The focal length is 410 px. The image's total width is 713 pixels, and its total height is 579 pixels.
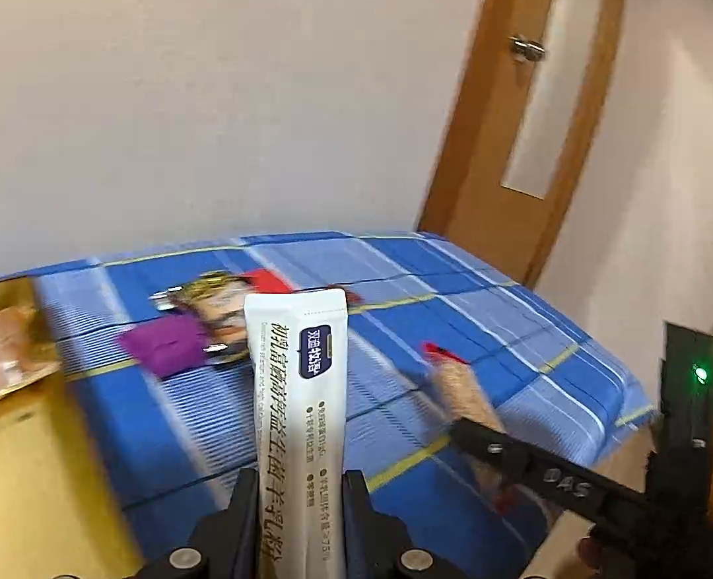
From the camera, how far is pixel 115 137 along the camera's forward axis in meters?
0.358

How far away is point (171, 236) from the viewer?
18.35 inches

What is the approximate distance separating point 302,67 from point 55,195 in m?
0.336

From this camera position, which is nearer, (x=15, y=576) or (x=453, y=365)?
(x=15, y=576)

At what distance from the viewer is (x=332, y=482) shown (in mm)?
100

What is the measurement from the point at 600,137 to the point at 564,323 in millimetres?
1231

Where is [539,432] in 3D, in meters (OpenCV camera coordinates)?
(0.161, 0.113, 0.309)

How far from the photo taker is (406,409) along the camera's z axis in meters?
0.284

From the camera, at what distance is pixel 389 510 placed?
0.659 ft

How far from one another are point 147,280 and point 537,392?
388 millimetres

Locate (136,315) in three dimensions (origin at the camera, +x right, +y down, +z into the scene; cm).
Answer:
(-17.4, 1.6, 29.1)

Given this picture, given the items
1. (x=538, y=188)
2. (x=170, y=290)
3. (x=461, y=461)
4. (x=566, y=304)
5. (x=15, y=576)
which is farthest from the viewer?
(x=566, y=304)

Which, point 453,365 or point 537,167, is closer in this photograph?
point 453,365

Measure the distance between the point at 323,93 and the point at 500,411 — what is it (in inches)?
17.91

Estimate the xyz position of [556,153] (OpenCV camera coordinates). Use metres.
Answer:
(0.677, -0.484, 1.201)

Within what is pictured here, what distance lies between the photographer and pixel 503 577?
0.577 feet

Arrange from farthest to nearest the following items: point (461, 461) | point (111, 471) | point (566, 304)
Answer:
1. point (566, 304)
2. point (461, 461)
3. point (111, 471)

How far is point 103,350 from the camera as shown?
0.802 ft

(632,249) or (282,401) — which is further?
(632,249)

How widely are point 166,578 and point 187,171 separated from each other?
46.4 cm

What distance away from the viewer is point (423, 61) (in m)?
0.611

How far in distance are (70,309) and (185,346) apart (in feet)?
0.416

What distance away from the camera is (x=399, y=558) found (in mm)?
69
